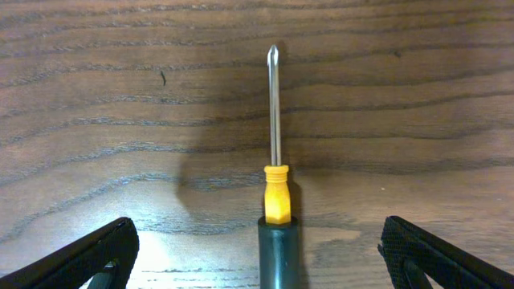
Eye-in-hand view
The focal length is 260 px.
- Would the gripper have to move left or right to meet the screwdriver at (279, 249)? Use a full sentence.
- To bring the tool in line with the screwdriver at (279, 249), nudge it right.
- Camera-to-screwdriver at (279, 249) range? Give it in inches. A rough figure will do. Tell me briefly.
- The screwdriver at (279, 249) sits 4 in from the camera.
